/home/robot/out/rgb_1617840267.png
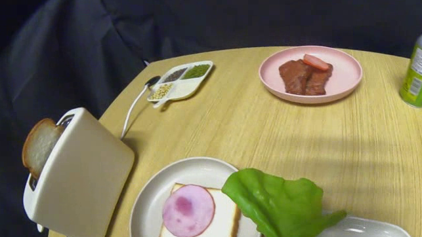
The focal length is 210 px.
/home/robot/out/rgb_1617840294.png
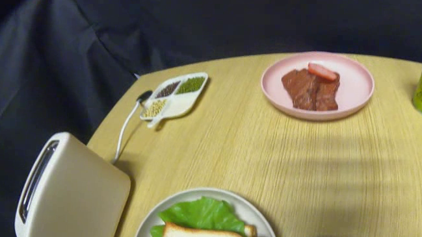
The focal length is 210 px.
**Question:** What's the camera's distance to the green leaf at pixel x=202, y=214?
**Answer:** 23.6 centimetres

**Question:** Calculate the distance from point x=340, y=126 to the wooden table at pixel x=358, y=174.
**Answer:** 9.4 centimetres

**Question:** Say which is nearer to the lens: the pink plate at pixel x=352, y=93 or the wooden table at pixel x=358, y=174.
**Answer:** the wooden table

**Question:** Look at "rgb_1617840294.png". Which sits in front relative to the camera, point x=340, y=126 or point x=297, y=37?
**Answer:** point x=340, y=126

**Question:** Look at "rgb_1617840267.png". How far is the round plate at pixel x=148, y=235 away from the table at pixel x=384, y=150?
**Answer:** 37.9 centimetres

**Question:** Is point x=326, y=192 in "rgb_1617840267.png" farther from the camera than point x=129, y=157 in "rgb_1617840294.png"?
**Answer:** no

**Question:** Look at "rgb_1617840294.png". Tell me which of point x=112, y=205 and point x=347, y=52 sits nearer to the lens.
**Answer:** point x=112, y=205

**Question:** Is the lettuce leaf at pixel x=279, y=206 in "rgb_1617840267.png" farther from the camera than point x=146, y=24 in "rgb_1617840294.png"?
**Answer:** no

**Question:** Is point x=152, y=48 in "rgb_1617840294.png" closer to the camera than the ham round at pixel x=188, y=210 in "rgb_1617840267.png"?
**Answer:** no

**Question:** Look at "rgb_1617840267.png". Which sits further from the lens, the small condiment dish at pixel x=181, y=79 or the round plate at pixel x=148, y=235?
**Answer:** the small condiment dish

